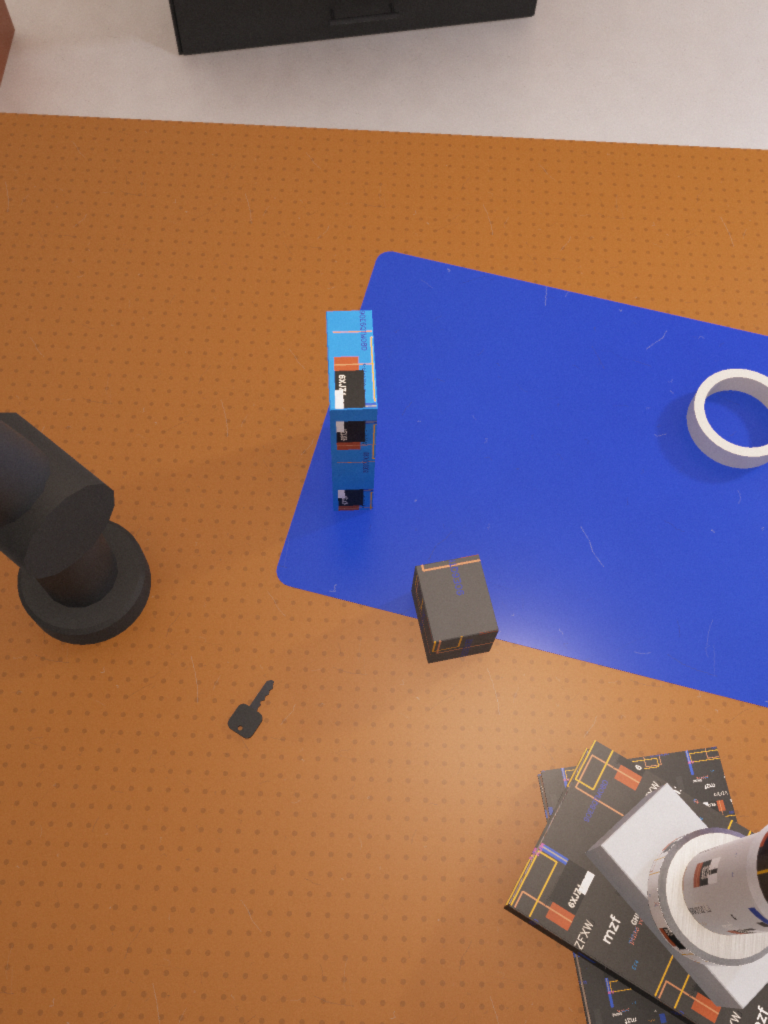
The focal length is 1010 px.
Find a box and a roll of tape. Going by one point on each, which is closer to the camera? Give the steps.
Box: pixel (352, 408), depth ≈ 74.6 cm
Roll of tape: pixel (709, 436), depth ≈ 92.6 cm
Compare the depths: 74.6 < 92.6
Closer to the camera: box
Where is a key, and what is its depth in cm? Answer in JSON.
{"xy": [249, 714], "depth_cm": 83.0}
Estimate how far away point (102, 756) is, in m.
0.815
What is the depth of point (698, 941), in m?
0.643
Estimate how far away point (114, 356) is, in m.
0.972
